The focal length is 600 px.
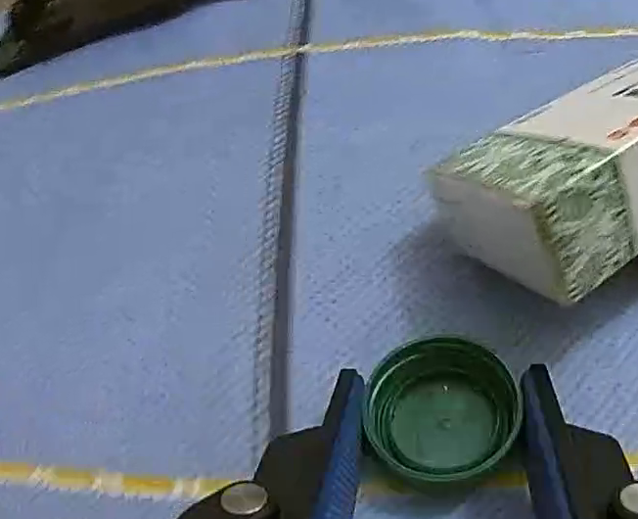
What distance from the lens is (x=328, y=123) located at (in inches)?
7.33

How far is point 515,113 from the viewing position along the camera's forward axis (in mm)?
174

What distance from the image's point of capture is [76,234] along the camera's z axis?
0.18 meters

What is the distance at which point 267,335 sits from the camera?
146mm

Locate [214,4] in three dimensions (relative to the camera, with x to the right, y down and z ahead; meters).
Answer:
(-0.050, -0.112, 0.250)

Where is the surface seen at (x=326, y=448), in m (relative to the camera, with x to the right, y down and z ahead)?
(0.000, 0.030, 0.094)

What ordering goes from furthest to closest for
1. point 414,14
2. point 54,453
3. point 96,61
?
1. point 96,61
2. point 414,14
3. point 54,453

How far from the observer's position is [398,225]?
157 millimetres

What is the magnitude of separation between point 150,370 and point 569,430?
0.10 meters

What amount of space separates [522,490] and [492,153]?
0.239ft

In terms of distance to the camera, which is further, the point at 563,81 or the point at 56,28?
the point at 56,28

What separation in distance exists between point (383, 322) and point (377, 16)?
134 millimetres

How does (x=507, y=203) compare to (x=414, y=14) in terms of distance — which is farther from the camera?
(x=414, y=14)

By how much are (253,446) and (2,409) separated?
7.7cm

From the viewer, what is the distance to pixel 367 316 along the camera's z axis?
0.14m

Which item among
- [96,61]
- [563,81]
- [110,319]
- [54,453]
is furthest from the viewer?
[96,61]

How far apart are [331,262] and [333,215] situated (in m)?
0.02

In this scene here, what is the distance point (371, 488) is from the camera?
0.388 feet

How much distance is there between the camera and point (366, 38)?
0.692 ft

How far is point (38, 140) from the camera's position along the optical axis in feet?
0.71

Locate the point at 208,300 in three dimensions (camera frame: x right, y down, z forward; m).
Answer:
(-0.029, 0.011, 0.155)

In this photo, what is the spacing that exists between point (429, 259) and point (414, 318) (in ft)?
0.06

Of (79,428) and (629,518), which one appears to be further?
(79,428)
